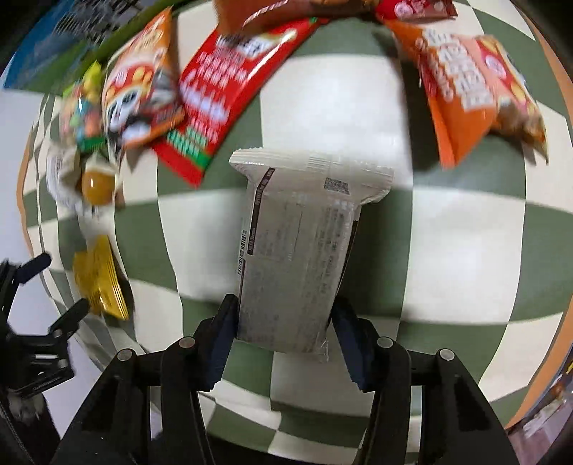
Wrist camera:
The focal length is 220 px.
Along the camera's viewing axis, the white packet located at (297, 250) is 0.10 m out.
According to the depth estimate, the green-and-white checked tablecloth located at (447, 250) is 0.10 m from the camera.
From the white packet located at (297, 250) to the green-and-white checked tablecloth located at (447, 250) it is 0.09 m.
